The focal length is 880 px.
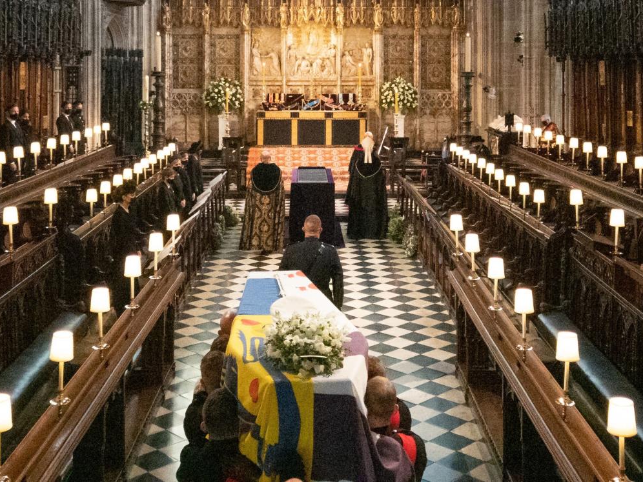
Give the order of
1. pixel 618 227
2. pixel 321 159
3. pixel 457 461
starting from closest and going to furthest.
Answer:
pixel 457 461, pixel 618 227, pixel 321 159

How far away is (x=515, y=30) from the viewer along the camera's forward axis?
2354 cm

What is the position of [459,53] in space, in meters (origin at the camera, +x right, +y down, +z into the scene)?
(4.21, -5.74, 26.91)

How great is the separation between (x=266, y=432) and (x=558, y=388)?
1920 millimetres

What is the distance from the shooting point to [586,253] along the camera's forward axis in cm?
828

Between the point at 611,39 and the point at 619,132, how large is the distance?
7.17 ft

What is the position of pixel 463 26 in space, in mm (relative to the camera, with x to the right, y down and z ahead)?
(4332, -6523, 26798)

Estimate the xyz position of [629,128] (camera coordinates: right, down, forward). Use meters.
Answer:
(6.05, -2.22, 17.34)

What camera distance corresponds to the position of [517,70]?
2363cm

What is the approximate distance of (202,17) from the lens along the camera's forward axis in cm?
2674

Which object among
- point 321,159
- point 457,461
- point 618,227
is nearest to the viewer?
point 457,461

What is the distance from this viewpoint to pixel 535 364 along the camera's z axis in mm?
5890

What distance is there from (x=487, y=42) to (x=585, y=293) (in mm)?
18034

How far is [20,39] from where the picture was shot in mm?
16584

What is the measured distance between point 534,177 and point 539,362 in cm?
740

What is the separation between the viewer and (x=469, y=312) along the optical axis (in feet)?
25.3

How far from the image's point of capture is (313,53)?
27.0m

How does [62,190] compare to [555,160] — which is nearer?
[62,190]

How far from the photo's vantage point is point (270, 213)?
49.1ft

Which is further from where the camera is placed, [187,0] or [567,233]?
[187,0]

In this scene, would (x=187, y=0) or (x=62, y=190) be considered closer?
(x=62, y=190)

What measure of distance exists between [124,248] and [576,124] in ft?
46.0

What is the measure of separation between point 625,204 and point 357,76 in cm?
1632
